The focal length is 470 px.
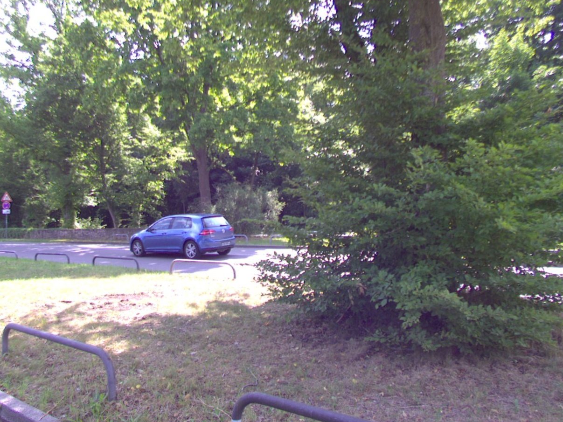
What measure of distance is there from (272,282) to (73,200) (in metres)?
30.5

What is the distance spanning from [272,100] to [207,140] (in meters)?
23.3

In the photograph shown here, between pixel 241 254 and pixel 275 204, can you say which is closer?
pixel 241 254

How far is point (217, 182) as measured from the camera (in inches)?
1755

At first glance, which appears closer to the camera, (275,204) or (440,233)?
(440,233)

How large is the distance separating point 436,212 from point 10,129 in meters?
36.1

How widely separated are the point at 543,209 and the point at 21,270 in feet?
37.4

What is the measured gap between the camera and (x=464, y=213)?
4.22 metres

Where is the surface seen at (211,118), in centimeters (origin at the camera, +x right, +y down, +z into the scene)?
(-372, -475, 2436)

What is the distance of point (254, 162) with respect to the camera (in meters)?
42.1

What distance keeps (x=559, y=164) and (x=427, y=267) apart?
1.43m

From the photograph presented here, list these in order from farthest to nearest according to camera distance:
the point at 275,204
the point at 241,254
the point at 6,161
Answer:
the point at 6,161
the point at 275,204
the point at 241,254

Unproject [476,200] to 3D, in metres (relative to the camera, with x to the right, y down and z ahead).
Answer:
(1.51, -0.08, 3.87)

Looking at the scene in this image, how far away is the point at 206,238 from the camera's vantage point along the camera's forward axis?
14.1m

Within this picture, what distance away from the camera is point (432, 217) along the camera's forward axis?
404 cm

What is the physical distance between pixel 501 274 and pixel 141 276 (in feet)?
24.2

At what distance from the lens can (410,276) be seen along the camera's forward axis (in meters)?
3.99

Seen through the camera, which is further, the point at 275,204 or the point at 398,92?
the point at 275,204

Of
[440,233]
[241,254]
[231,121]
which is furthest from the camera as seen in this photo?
[231,121]

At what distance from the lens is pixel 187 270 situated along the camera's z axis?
12.5m

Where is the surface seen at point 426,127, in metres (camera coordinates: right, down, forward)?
(1.41, -0.80, 4.81)

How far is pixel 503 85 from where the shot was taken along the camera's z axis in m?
4.50

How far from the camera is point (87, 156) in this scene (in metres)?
30.8
